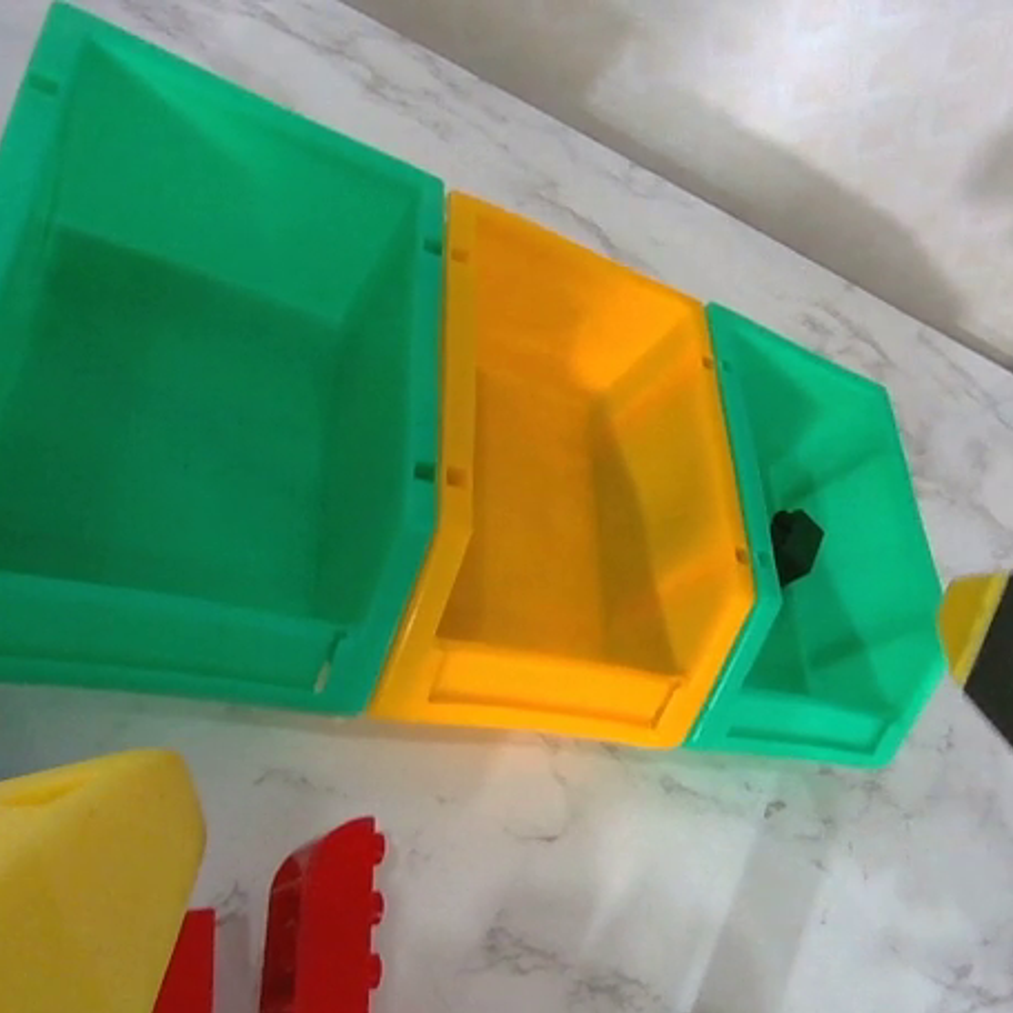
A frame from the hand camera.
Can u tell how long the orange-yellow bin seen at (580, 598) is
It measures roughly 0.18 m.
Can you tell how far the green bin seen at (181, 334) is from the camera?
Depth: 0.31 m.
